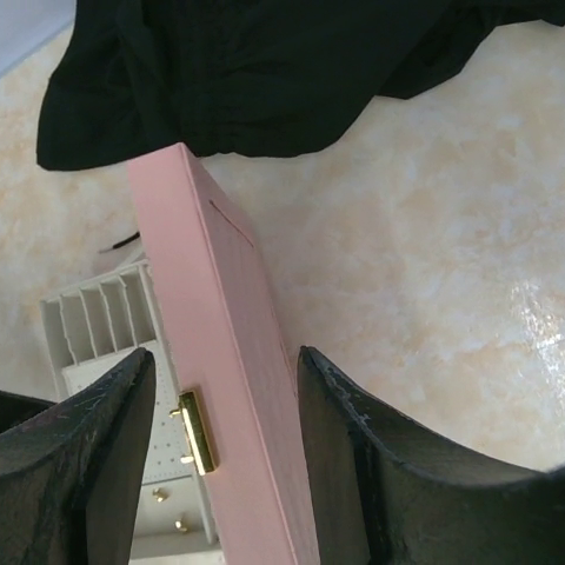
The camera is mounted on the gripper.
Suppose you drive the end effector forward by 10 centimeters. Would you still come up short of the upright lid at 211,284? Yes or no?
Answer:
no
